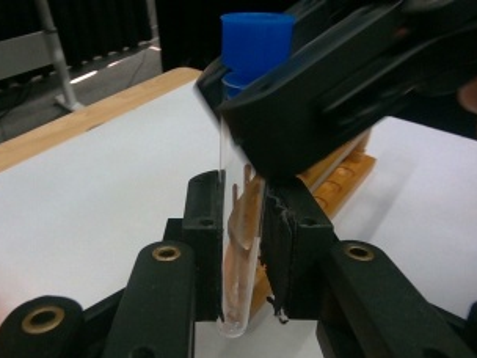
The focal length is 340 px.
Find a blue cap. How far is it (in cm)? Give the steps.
Position in the image: (258, 33)
Endpoints: (222, 46), (289, 46)
Size in pixels = 289 − 222 = 67 px
Real size ≈ 1.5 cm
Depth = focal length × real size / size in pixels = 340 × 1.5 / 67 = 7.6 cm
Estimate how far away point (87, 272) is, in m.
0.275
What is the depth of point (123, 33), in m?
2.384
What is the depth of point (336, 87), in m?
0.073
